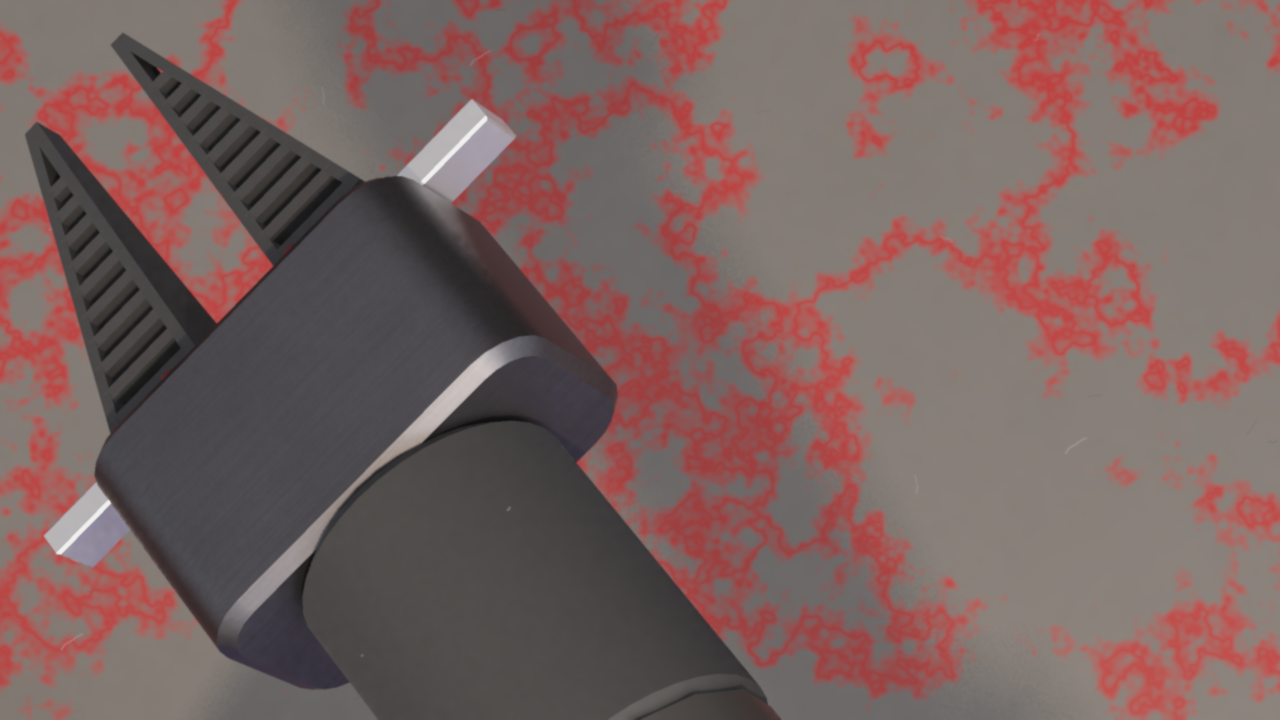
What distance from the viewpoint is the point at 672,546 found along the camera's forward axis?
203.7 centimetres

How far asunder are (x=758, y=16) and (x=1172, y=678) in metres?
0.36

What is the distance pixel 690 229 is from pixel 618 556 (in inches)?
49.83

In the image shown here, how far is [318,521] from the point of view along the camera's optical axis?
820 millimetres

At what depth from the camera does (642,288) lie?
206.1cm

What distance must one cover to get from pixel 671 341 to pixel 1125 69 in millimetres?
249

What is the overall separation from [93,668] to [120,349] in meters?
1.18

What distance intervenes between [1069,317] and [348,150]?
34.4 cm

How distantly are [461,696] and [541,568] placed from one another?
0.089 ft

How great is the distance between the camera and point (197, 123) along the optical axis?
0.88 meters

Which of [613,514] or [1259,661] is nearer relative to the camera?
[613,514]

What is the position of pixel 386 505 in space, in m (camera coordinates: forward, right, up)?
(0.809, -0.046, -0.026)

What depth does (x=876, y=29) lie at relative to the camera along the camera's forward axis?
208.5 centimetres

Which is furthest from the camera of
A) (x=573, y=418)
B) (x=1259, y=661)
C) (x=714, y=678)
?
(x=1259, y=661)

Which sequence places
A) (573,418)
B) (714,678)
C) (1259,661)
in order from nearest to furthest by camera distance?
(714,678)
(573,418)
(1259,661)

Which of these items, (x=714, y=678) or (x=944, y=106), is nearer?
(x=714, y=678)

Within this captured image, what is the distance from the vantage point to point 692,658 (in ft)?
2.59

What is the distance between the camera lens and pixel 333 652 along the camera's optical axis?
2.697ft

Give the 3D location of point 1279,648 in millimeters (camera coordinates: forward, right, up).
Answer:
(2027, 291, -131)

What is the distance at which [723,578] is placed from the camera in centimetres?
203.4

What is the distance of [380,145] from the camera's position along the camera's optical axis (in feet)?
6.81

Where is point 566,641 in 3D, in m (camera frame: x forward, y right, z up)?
(0.787, -0.013, -0.050)
